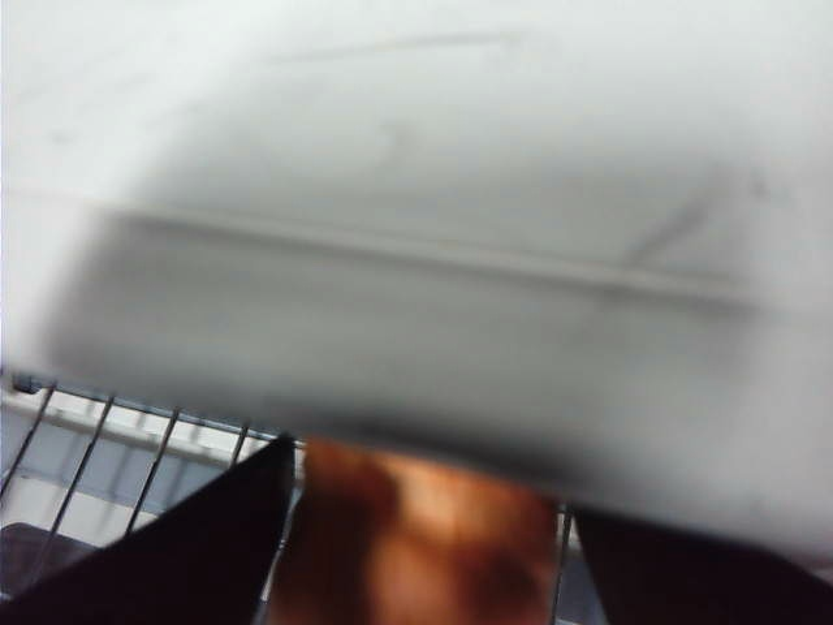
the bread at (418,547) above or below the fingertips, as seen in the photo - below
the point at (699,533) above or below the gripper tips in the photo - below
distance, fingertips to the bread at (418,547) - 2.2 cm
